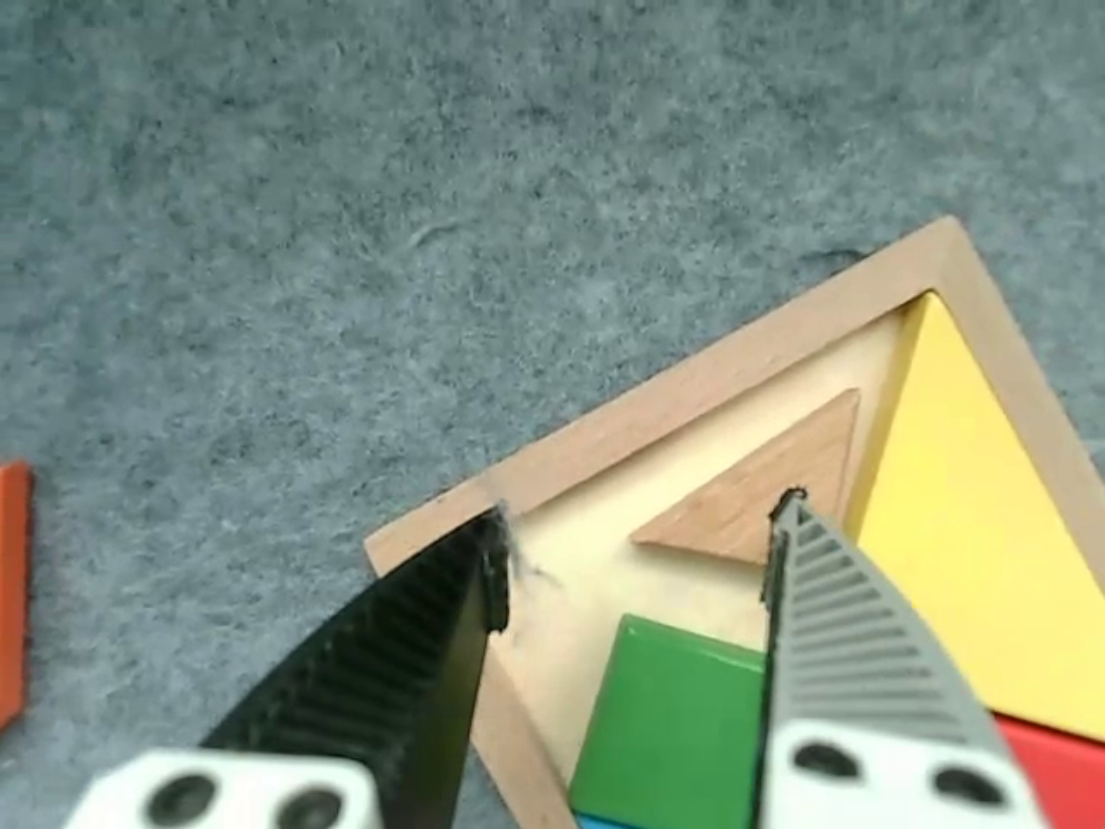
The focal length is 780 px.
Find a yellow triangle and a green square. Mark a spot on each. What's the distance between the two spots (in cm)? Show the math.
Yellow triangle: at (953, 510), depth: about 13.9 cm
Green square: at (674, 733), depth: about 13.9 cm
Difference across the image: about 6.3 cm
Depth difference = 13.9 - 13.9 = 0.0 cm
Distance = sqrt(difference across the image^2 + depth difference^2) = sqrt(6.3^2 + 0.0^2) = 6.3 cm
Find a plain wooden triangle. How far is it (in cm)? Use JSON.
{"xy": [719, 518], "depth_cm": 14.3}
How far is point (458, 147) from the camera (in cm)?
14.9
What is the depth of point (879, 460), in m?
0.14
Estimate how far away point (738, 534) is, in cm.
14.2
